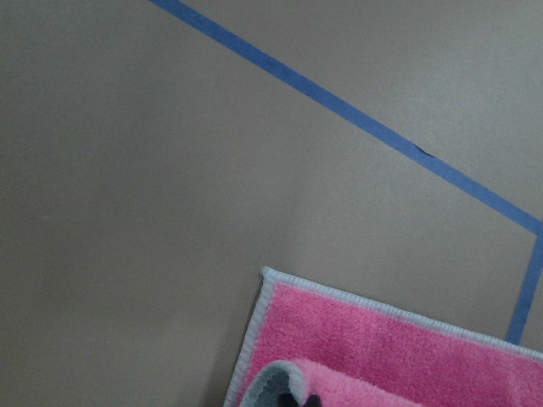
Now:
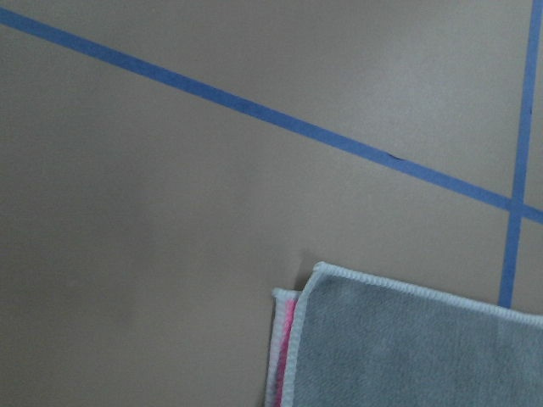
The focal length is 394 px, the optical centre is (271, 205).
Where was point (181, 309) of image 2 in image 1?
[159, 268]
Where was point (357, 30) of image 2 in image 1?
[407, 9]
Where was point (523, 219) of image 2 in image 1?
out of view
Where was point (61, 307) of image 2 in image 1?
[29, 240]
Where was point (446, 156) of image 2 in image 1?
[479, 162]
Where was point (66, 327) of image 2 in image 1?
[30, 263]
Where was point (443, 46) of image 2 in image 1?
[497, 44]
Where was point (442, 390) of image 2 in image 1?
out of view
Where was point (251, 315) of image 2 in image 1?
[235, 290]
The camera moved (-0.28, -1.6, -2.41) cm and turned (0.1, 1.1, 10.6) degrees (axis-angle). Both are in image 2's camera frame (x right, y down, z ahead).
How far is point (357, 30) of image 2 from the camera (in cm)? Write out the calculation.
Same point in image 1: (407, 9)
Lens distortion: small
Without the rotation = (407, 9) rotated by (-0.1, -1.1, -10.6) degrees = (361, -10)
Parallax in y = -10 - 30 = -40 px
Pixels from centre = -10 - 205 = -215 px
Depth = (focal length * move down - pixels from centre * move ahead) / parallax = (394 * (-1.6) - (-215) * (-2.41)) / (-40) = (-630.4 - 518.15) / (-40) = -1148.55 / (-40) = 28.7 cm
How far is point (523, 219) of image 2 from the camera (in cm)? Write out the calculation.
Same point in image 1: out of view, so can't triangulate
Depth ~ 27.9 cm
